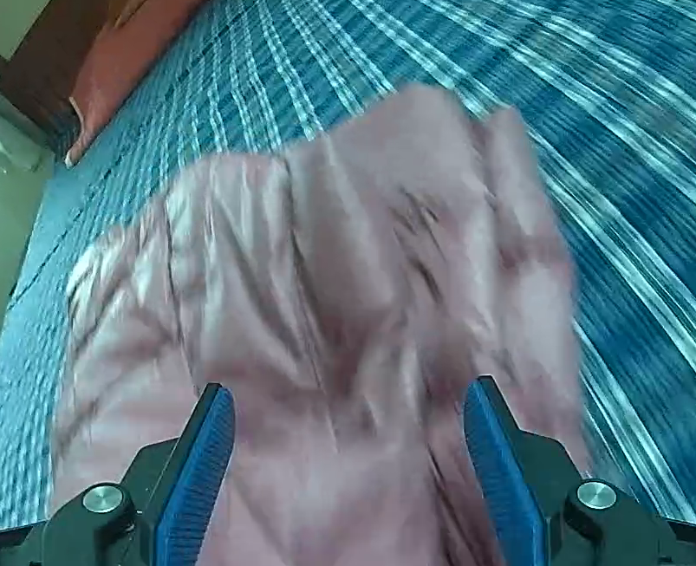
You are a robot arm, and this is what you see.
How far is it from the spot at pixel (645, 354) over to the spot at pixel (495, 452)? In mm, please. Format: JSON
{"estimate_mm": 86}
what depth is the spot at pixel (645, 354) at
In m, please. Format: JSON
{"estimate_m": 0.147}
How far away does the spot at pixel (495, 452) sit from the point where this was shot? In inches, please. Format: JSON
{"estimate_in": 3.6}
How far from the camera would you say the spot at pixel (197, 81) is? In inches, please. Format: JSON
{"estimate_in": 28.6}
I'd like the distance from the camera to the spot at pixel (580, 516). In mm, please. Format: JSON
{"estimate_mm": 71}
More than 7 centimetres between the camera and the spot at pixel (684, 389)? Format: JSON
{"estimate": true}
